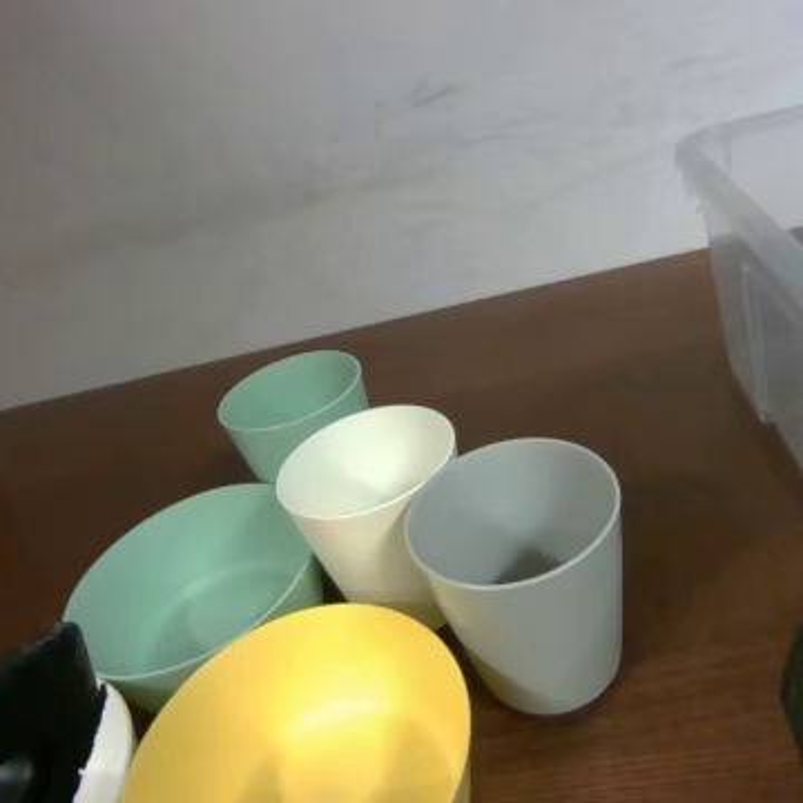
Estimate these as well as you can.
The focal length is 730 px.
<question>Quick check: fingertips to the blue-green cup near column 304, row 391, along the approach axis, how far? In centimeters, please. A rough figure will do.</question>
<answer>30 centimetres</answer>
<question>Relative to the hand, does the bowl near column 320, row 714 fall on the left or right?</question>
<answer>left</answer>
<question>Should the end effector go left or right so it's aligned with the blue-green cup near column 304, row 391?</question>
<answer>left</answer>
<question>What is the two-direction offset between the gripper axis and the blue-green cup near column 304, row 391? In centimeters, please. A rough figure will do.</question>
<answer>left 8 centimetres, down 10 centimetres</answer>
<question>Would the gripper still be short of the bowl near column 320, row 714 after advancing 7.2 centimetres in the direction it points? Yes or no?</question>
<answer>yes</answer>
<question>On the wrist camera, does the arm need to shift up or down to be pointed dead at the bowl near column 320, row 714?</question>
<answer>down</answer>
